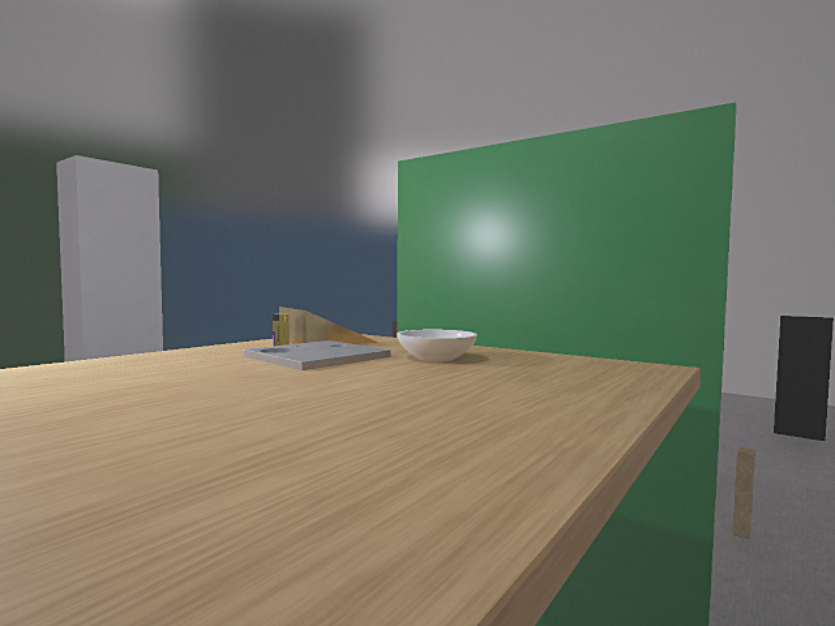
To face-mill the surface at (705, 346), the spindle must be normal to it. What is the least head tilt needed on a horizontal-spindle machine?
0 deg
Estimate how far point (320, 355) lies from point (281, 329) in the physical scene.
0.20 metres
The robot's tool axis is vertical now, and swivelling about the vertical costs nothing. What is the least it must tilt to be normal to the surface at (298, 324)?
90 deg
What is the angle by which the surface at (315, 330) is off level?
90 deg
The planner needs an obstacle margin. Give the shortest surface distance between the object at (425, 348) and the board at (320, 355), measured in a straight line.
0.02 metres
